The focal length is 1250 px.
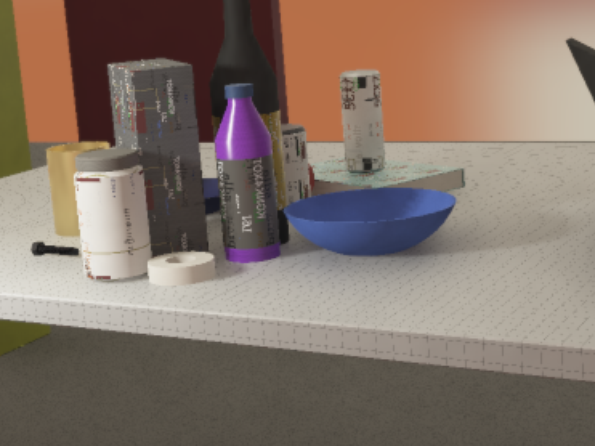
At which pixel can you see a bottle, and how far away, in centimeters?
[246, 180], 132.1 centimeters

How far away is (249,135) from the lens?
131.5 cm

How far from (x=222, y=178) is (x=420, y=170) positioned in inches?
16.23

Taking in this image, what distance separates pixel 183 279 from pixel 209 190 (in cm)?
44.7

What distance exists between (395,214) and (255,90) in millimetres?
216

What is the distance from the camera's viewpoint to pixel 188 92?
1.32m

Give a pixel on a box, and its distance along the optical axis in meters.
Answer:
(162, 148), 1.326 meters

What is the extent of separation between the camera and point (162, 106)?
4.326 ft

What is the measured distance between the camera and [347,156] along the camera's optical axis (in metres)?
1.69

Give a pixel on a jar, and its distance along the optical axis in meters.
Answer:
(113, 215), 1.273 meters

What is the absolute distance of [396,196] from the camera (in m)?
1.44

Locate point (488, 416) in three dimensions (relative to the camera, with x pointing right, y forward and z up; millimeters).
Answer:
(388, 2613, -395)

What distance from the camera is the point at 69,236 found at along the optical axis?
1541mm

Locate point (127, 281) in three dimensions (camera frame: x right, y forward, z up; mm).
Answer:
(-177, 1295, -61)

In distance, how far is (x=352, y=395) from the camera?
9.129ft

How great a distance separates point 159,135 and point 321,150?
2.556 feet

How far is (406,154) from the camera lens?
1963mm
